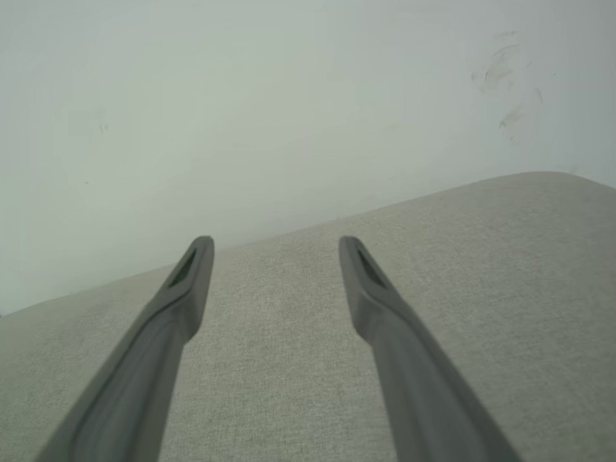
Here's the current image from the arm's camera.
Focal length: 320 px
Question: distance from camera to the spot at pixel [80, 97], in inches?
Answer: I'd say 22.1 inches.

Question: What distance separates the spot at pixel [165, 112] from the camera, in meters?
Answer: I'd say 0.584 meters.

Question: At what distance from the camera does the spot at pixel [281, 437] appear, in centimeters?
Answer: Estimated at 21.7 centimeters.

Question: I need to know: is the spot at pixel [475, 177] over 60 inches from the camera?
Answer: no

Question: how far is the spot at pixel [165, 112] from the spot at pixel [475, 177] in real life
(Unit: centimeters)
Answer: roughly 64.0 centimeters

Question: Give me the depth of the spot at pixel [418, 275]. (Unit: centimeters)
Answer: About 32.5 centimeters from the camera.

